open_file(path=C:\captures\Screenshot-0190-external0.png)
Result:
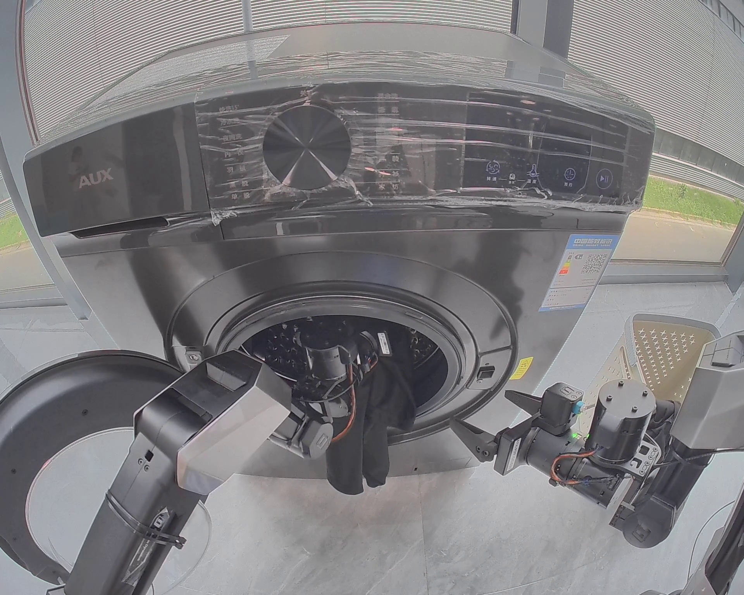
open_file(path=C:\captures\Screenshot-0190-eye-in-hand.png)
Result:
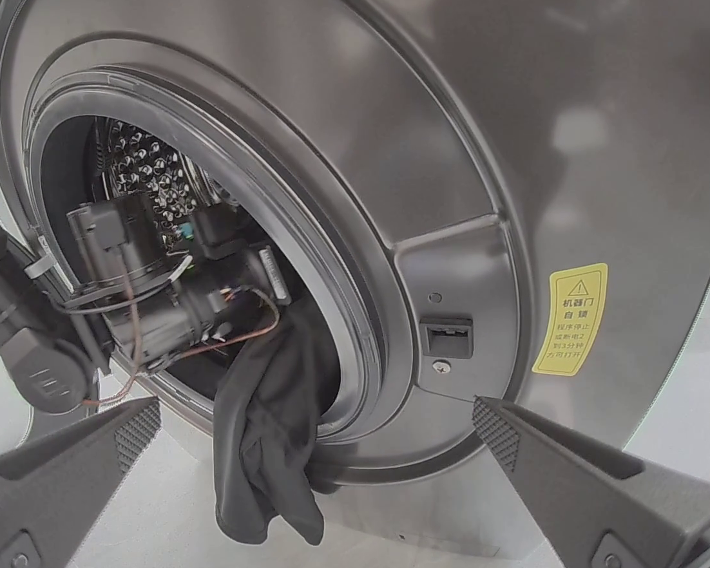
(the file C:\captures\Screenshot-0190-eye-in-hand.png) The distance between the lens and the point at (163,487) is 22.1 in.
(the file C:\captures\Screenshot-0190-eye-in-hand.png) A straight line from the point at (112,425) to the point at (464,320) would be 4.9 in long.
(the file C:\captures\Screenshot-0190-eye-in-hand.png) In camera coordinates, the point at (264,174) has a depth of 4.6 in.
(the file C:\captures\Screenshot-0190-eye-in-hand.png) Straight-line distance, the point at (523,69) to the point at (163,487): 31.3 in.
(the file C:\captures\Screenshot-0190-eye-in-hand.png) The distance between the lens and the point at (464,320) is 5.3 in.
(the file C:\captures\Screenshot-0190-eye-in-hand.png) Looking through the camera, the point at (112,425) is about 2.8 in away.
